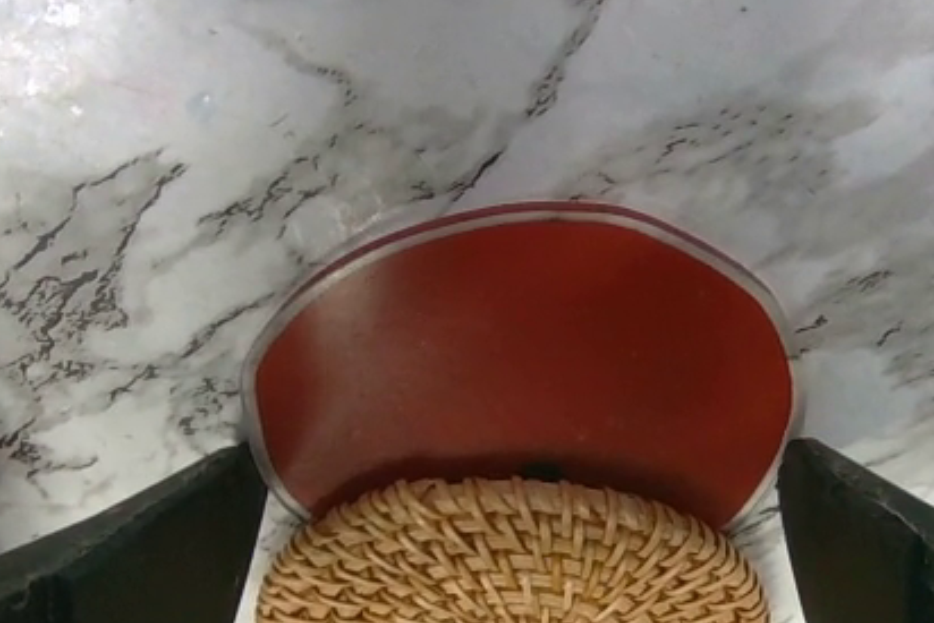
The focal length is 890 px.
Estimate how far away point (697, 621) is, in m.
0.17
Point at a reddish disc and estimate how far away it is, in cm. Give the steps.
Pixel: (561, 340)
Endpoints: (253, 350), (788, 370)
Size in pixels = √((788 − 253)² + (370 − 350)²) = 535 px
True size ≈ 8.3 cm
Depth = focal length × true size ÷ size in pixels = 890 × 8.3 ÷ 535 = 13.8 cm
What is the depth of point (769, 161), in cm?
11.8
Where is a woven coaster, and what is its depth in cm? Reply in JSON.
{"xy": [477, 621], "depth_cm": 16.3}
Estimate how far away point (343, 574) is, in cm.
15.4
